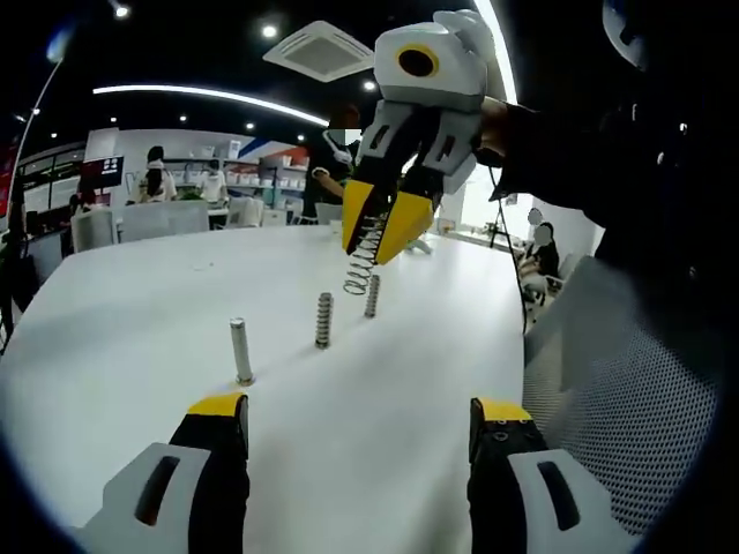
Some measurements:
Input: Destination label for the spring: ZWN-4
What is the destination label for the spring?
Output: ZWN-4
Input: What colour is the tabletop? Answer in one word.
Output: White
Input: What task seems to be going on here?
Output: Springs seem to be getting placed onto or taken off upright metal pins.
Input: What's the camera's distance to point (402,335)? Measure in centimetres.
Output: 29.7 centimeters.
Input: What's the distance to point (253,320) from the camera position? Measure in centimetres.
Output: 27.8 centimeters.
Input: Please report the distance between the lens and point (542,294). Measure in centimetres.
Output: 261.9 centimeters.
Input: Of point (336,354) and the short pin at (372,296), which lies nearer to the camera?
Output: Point (336,354).
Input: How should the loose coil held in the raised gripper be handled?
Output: Grip it lightly near one end so it doesn't bend or spring away.
